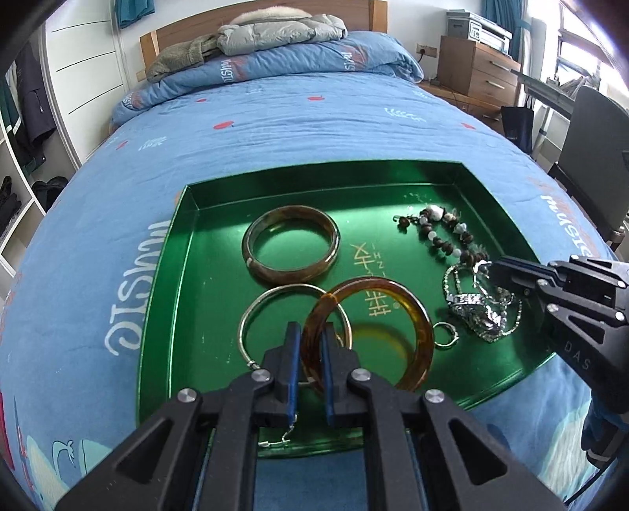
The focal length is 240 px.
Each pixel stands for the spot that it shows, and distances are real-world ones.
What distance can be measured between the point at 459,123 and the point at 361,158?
394mm

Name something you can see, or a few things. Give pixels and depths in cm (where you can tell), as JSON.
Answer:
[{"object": "blue duvet", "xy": [274, 129], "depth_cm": 36.0}, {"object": "dark chair", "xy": [594, 157]}, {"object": "thin silver bangle", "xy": [251, 308]}, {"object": "amber bangle", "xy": [417, 314]}, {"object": "brown bangle", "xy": [290, 247]}, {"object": "wooden dresser", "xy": [476, 74]}]

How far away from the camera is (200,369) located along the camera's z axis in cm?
13.5

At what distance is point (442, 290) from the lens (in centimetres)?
16.3

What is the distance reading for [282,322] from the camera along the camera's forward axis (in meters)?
0.15

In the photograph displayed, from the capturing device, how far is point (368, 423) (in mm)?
63

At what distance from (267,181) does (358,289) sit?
5.68 inches

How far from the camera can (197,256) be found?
0.627 feet

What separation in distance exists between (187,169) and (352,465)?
374mm

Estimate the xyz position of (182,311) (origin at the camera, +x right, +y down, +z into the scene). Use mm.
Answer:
(-96, 35, 160)

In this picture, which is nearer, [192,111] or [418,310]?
[418,310]

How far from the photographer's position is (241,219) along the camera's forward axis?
21.4cm

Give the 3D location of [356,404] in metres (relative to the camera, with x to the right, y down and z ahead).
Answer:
(0.015, 0.046, 0.069)

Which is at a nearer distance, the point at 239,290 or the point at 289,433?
the point at 289,433

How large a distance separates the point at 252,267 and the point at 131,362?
0.12 meters

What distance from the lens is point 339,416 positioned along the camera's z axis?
2.62 inches

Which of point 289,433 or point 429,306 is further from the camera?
point 429,306

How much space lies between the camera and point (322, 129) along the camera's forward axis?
356 mm
